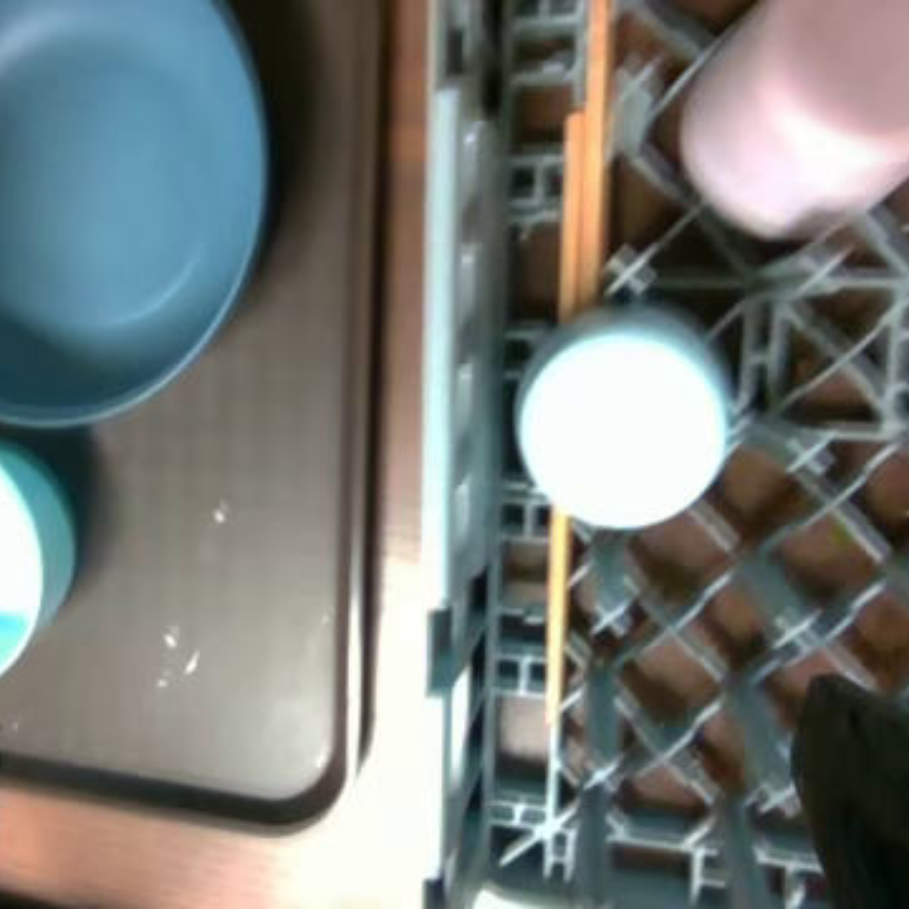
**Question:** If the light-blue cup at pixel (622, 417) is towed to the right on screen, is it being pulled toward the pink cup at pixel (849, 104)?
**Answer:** yes

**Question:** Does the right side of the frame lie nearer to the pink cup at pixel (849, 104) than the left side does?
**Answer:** yes

